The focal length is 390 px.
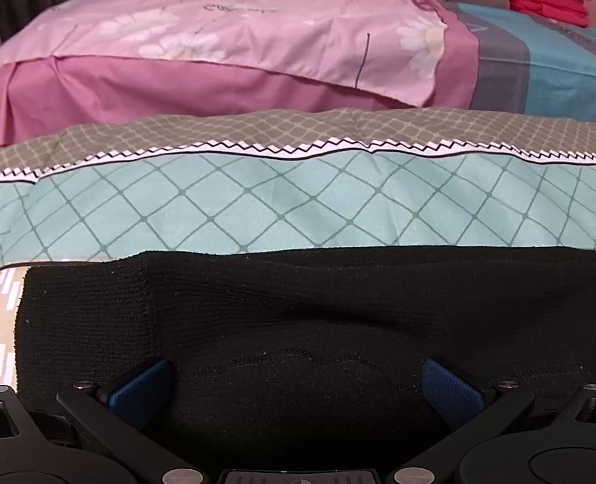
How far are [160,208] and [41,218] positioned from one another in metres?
0.08

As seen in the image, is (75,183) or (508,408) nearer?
(508,408)

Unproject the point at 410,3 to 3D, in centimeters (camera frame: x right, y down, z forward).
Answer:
(24.5, -52.8, 73.1)

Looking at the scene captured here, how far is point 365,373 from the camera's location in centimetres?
13.2

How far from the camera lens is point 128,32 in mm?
620

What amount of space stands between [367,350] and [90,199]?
0.17 meters

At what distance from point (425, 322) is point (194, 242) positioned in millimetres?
112

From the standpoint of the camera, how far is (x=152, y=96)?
611 mm

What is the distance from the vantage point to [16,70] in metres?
0.58

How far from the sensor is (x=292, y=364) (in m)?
0.13

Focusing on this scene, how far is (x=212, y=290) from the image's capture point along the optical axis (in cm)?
15.2

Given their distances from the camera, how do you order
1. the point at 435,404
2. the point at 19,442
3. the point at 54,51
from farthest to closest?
1. the point at 54,51
2. the point at 435,404
3. the point at 19,442

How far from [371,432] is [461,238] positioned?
0.377ft

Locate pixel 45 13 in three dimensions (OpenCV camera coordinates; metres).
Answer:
(-0.617, -0.579, 0.705)

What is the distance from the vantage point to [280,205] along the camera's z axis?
20.3cm

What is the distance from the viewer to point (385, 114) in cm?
27.3

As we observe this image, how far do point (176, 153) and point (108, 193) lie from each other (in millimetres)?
48

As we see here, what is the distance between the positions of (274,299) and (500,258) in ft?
0.36

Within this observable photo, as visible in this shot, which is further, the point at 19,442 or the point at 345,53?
the point at 345,53

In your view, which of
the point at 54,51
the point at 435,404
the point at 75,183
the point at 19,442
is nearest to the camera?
the point at 19,442

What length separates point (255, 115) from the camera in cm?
27.2

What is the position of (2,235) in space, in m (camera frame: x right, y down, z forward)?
(-0.178, -0.007, 0.190)

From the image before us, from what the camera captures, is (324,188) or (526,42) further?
(526,42)
